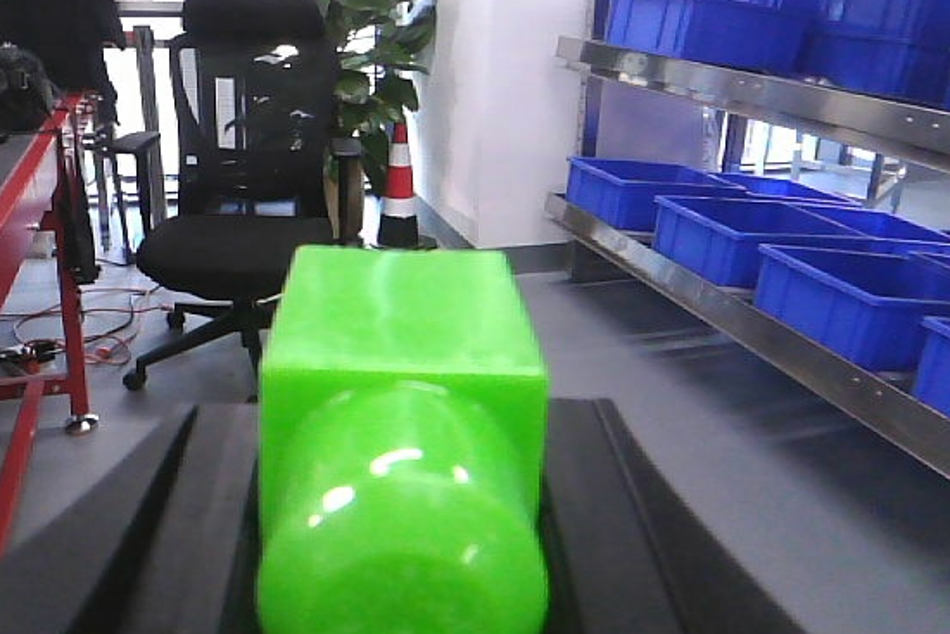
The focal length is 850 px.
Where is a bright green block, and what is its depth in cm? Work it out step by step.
Location: (403, 358)
Edges: (259, 456), (543, 456)
Size in the image = 543 - 259 = 284 px
Physical size ≈ 3.0 cm
Depth = focal length · physical size / size in the image = 850 · 3.0 / 284 = 9.0 cm
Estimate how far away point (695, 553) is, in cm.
8.3
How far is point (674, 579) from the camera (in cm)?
7.9
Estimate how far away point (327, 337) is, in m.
0.09
